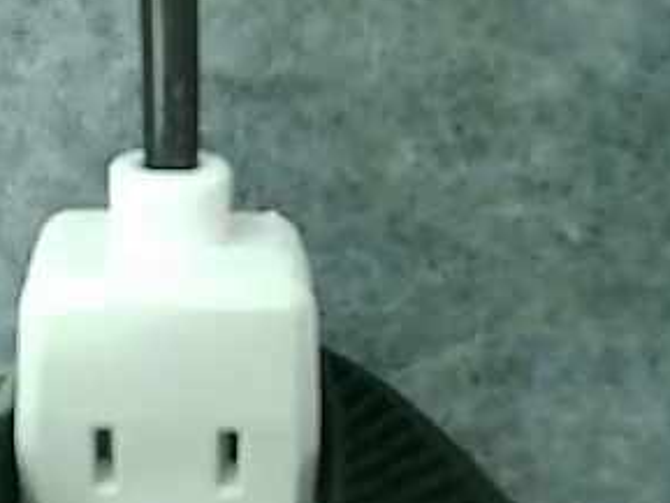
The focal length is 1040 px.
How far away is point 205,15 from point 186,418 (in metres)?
0.058

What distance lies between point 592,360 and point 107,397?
7.7 centimetres

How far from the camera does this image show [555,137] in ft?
0.481

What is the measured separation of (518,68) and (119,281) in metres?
0.070

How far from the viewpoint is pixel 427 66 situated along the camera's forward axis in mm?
142

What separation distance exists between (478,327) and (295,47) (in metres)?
0.046

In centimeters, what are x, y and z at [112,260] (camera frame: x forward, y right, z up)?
(10.0, -2.1, -0.1)

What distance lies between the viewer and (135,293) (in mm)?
97

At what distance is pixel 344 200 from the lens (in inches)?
5.57

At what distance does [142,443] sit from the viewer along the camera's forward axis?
0.102 metres

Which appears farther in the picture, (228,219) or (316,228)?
(316,228)

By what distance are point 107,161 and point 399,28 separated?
0.042 metres

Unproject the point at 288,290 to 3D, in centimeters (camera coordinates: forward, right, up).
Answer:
(10.0, -0.4, -0.4)

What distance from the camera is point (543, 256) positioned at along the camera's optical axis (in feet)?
0.488

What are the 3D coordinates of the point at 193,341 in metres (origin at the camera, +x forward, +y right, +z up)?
(0.099, -0.013, -0.009)

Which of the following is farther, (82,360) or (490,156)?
(490,156)

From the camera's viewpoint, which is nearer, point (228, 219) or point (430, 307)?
point (228, 219)

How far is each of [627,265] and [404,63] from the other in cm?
4.2

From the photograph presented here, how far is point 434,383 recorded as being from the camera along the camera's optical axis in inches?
5.82

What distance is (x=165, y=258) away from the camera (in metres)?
0.099

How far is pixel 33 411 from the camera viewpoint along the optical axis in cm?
10.0
